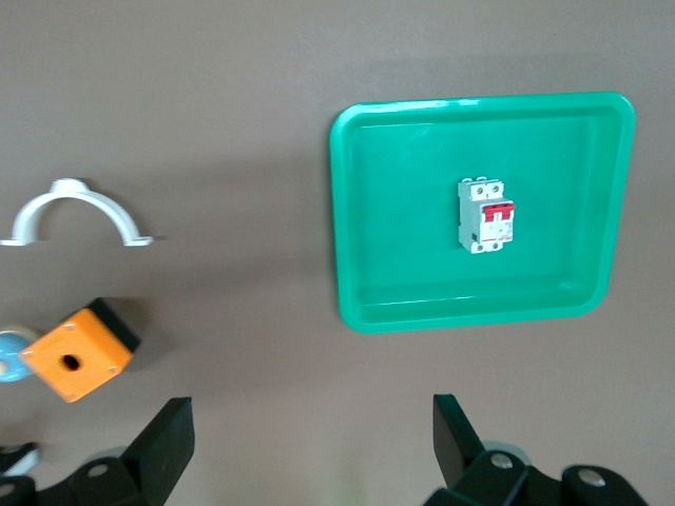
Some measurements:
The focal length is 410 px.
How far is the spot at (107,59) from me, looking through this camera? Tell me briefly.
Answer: The depth is 40.6 cm.
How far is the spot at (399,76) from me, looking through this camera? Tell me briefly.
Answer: The depth is 43.2 cm.
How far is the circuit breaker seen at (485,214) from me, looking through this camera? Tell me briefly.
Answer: The depth is 41.5 cm.
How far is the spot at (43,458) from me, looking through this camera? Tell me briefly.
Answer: The depth is 54.9 cm.
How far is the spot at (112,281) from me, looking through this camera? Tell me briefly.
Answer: The depth is 47.9 cm.
